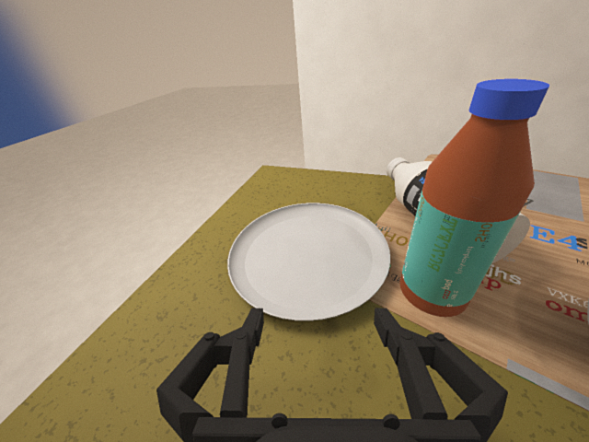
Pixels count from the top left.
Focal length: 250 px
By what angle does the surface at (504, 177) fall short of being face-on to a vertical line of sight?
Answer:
65 degrees
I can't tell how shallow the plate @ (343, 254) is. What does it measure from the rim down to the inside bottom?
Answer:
10 mm
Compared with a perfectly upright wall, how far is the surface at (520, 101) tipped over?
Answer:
0 degrees
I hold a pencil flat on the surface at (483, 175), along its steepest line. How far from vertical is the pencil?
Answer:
25 degrees
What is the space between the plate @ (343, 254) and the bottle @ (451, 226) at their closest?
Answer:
11 mm
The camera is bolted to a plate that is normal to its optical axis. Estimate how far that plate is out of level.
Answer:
53 degrees
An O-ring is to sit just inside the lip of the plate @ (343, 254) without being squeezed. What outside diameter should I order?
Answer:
167 mm
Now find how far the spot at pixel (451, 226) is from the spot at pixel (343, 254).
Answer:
125 mm
